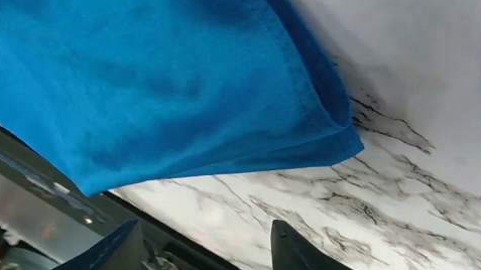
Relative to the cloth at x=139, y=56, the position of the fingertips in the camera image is lower.
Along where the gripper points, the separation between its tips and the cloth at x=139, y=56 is 5 cm.
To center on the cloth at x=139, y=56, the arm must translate left.
